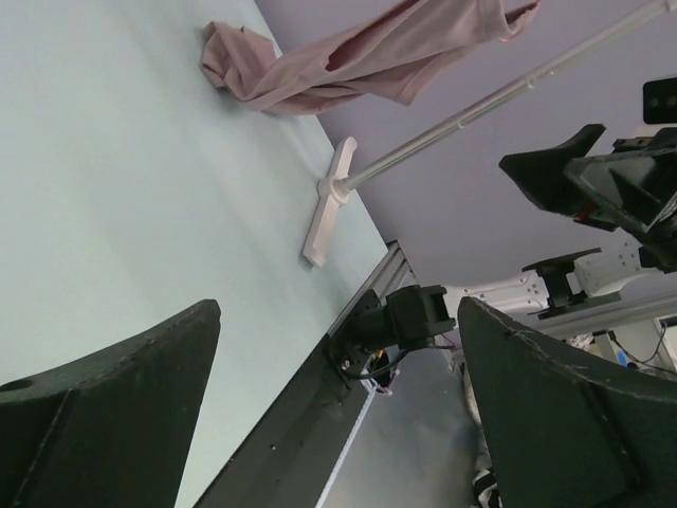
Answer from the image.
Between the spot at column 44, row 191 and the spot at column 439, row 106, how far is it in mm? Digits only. 658
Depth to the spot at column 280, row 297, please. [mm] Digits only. 543
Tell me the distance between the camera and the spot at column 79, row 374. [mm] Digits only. 81
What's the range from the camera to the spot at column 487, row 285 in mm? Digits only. 630
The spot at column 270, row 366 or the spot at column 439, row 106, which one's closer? spot at column 270, row 366
